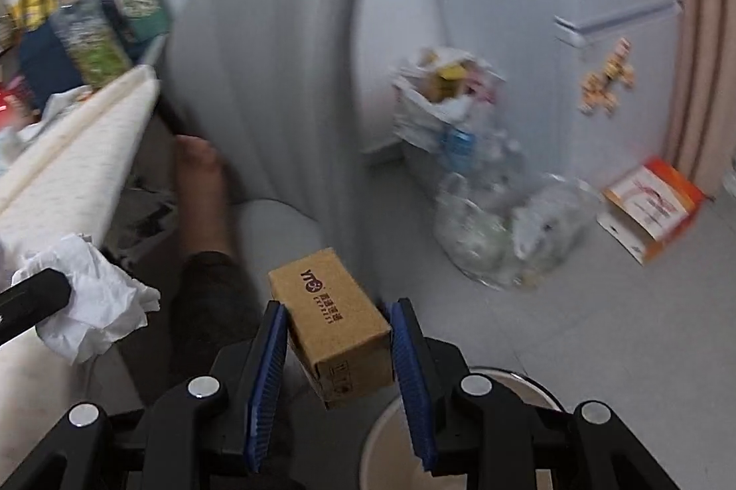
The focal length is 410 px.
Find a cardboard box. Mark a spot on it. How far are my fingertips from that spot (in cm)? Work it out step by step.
Where the fingertips would meet: at (339, 318), depth ≈ 12.9 cm
Cardboard box: at (333, 325), depth ≈ 11.9 cm
Forward = object depth - fingertip depth = 11.9 - 12.9 = -1.0 cm
Right of the fingertips ≈ -0.2 cm
Down from the fingertips ≈ -0.1 cm
Distance = sqrt(forward^2 + right^2 + down^2) = sqrt((-1.0)^2 + (-0.2)^2 + (-0.1)^2) = 1.0 cm
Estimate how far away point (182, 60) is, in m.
0.641
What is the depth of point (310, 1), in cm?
34.8
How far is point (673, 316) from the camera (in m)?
0.702
